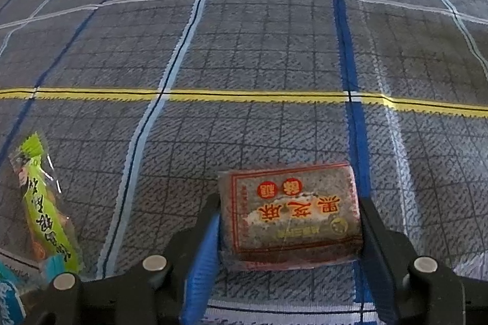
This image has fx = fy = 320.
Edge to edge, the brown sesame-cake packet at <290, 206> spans 0.047 metres.
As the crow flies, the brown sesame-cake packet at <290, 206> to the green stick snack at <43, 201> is 0.111 metres.
